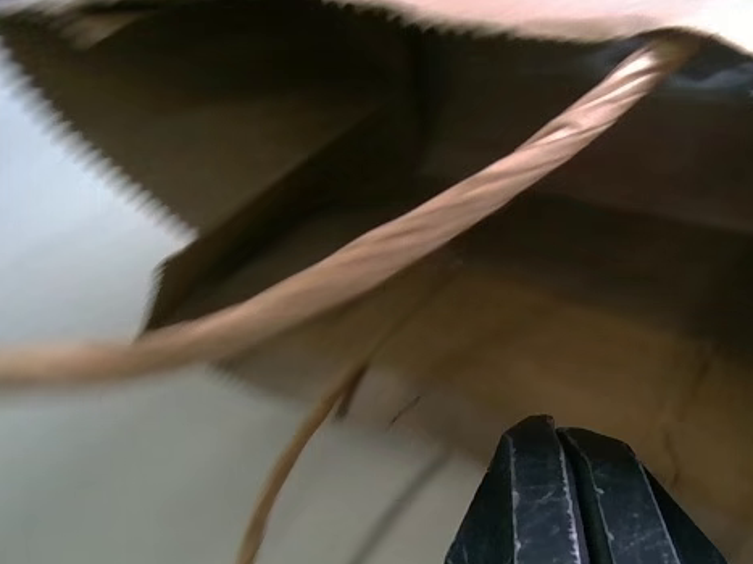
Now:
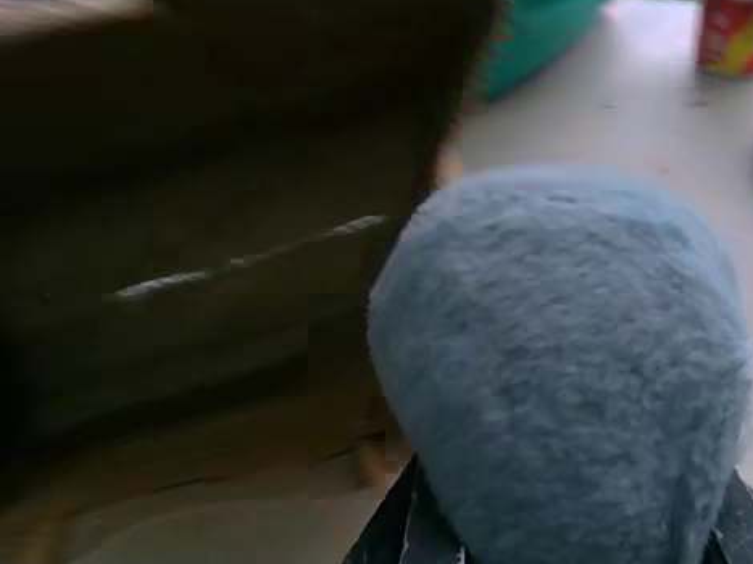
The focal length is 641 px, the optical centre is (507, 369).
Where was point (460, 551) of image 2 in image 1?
on the gripper
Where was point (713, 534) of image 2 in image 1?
on the gripper
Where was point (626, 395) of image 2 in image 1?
moved
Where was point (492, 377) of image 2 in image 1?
moved
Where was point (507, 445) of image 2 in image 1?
moved
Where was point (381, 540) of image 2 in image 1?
on the gripper
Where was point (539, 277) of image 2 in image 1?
out of view
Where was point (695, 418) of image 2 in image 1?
moved
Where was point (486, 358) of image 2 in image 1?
moved
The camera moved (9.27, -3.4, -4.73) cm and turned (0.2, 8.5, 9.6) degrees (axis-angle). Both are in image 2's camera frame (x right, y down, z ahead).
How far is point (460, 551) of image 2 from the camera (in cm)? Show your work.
Match in image 1: it moves with the camera, so can't triangulate
Depth ≈ 6.2 cm
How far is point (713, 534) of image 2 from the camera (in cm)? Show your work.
Match in image 1: it moves with the camera, so can't triangulate
Depth ≈ 6.2 cm
